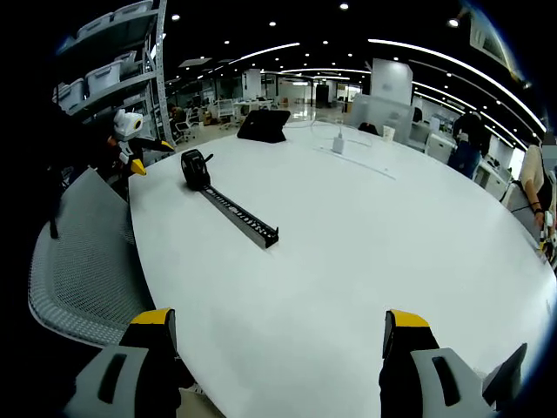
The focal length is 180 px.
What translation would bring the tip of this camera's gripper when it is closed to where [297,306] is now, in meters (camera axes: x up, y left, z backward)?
(-0.030, -0.014, -0.056)

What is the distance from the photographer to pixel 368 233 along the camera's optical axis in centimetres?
26.3

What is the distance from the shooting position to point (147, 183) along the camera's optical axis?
1.487 feet

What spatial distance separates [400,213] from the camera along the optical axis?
29.9 cm

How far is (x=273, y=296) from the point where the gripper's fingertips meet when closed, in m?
0.07

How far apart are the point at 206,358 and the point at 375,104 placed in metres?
1.45

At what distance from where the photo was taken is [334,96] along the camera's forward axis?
468.1 cm

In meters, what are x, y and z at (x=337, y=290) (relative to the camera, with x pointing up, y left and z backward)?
(-0.080, -0.065, -0.194)

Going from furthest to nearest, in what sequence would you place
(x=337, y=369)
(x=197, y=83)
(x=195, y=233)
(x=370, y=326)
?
1. (x=197, y=83)
2. (x=195, y=233)
3. (x=370, y=326)
4. (x=337, y=369)

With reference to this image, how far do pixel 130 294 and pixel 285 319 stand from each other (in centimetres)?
21.5

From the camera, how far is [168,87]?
3.67 m

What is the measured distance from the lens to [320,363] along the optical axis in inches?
5.19

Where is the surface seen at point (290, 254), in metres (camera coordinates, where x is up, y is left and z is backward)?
(-0.044, -0.013, -0.238)

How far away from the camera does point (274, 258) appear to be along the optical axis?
0.768 feet

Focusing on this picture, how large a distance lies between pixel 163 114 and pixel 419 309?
142.6cm

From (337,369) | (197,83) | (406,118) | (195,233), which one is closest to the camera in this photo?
(337,369)

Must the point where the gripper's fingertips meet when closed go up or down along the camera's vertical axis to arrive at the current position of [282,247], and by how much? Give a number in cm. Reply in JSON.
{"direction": "up", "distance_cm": 2.5}

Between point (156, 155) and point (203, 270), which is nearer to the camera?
point (203, 270)

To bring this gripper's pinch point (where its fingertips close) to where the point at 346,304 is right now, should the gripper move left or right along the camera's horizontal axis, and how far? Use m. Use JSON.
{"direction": "right", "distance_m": 0.069}

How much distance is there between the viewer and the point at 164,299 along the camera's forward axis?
0.593ft

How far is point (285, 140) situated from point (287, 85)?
574.7 centimetres

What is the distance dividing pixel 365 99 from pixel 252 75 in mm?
5318

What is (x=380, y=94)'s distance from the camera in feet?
12.02

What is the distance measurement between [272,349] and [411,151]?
890 millimetres

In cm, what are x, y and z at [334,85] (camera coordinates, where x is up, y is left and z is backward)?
(428.2, -171.1, -450.6)

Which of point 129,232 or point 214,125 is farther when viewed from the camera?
point 214,125

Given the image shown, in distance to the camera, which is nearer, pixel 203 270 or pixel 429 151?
pixel 203 270
